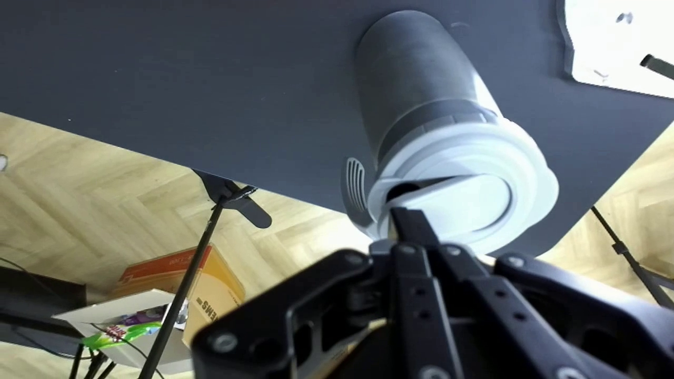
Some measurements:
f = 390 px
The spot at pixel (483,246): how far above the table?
approximately 9.5 in
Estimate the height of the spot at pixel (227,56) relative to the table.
approximately 0.0 in
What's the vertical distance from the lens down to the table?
approximately 15.5 in
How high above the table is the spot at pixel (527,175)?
approximately 9.3 in
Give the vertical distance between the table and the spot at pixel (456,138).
approximately 9.2 in
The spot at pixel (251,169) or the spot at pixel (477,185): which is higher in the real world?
the spot at pixel (477,185)
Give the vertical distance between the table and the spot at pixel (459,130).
approximately 9.2 in
